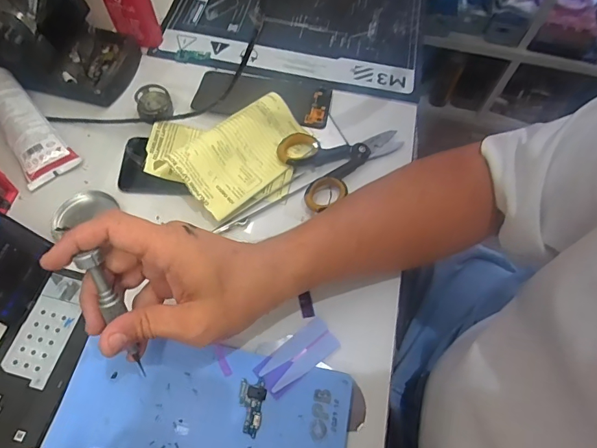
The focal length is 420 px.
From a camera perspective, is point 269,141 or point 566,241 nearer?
point 566,241

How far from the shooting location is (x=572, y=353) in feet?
0.97

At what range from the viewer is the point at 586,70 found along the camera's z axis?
58.51 inches

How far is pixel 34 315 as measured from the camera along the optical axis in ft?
1.16

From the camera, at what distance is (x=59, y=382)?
32.9 cm

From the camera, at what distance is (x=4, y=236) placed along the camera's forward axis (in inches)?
13.27

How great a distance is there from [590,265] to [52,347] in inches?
16.38

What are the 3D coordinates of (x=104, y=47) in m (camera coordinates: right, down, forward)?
(-0.237, -0.215, 0.503)

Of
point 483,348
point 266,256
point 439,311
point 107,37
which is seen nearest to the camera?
point 266,256

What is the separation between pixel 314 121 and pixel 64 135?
273mm

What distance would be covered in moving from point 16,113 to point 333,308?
0.38 m

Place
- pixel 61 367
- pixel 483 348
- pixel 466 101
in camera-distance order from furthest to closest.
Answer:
pixel 466 101 > pixel 483 348 > pixel 61 367

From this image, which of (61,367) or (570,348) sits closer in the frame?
(570,348)

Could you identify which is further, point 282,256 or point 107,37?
point 107,37

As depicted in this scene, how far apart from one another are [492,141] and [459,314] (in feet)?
0.92

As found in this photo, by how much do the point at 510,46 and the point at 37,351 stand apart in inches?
60.07

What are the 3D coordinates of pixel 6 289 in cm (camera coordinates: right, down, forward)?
(-24.3, 5.4, 33.6)

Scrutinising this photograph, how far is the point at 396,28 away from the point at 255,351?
467 mm

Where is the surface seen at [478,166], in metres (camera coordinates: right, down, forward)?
(0.159, -0.051, 0.379)

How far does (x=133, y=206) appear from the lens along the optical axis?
1.377ft

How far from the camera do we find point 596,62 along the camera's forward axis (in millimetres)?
1481

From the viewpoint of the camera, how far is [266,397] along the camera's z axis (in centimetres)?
32.9

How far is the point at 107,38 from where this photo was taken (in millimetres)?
506
